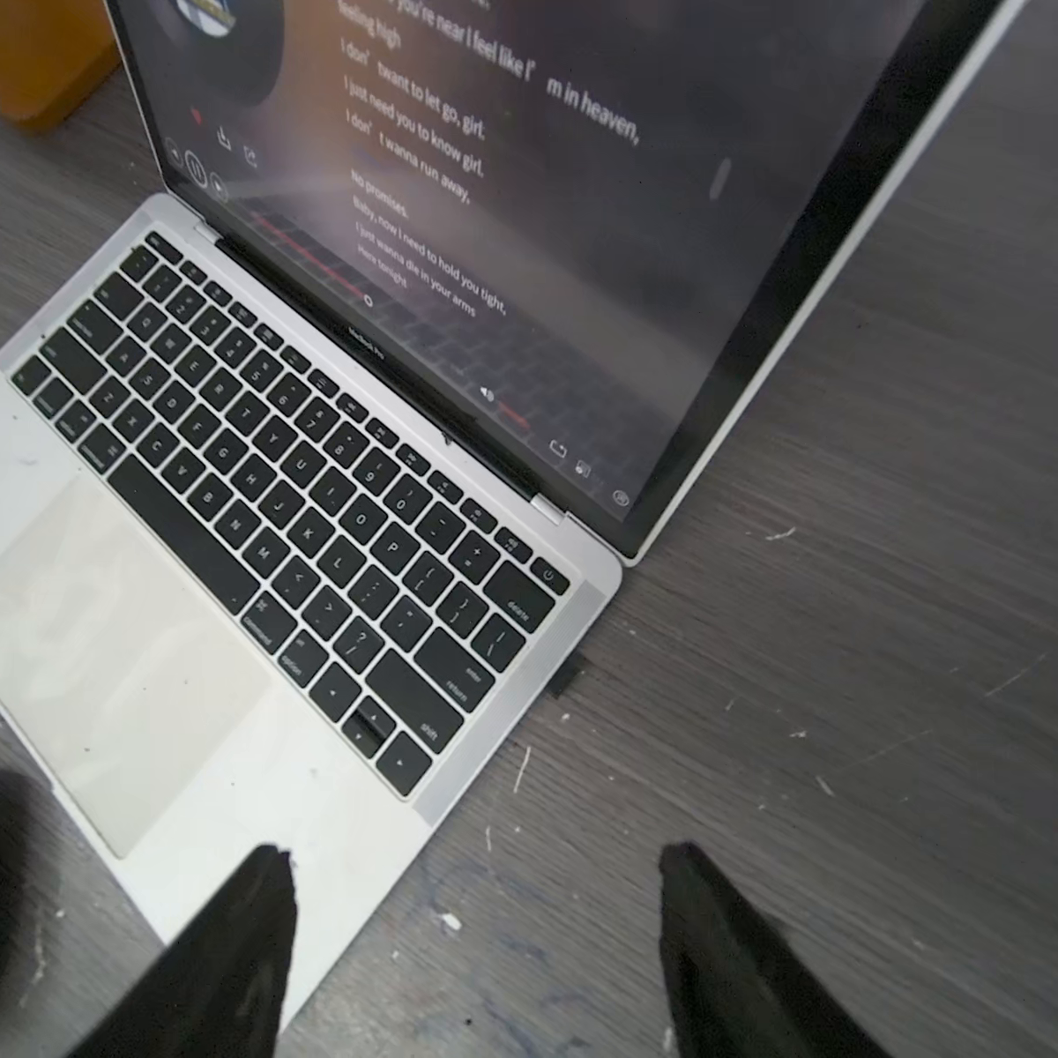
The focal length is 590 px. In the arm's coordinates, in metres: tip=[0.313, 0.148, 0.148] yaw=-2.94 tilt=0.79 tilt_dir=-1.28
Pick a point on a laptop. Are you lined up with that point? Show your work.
Laptop: at (266, 523)
Where the gripper would land, going straight down: (518, 800)
Gap right in the picture: about -0.109 m
Gap up in the picture: about 0.104 m
Picture right, in the arm's axes = (cos(yaw), sin(yaw)) = (cos(-2.94), sin(-2.94)) = (-0.980, -0.200)
Picture up, in the arm's axes = (-sin(yaw), cos(yaw)) = (0.200, -0.980)
Move = gap right * picture right + gap up * picture up = -0.109 * (-0.980, -0.200) + 0.104 * (0.200, -0.980) = (0.128, -0.080) m
New position = tip + move = (0.313, 0.148) + (0.128, -0.080) = (0.441, 0.068) m
Distance to move = sqrt(0.128^2 + (-0.080)^2) = 0.151 m
Lined up (within 0.02 m)? 0.151 >= 0.02, so no
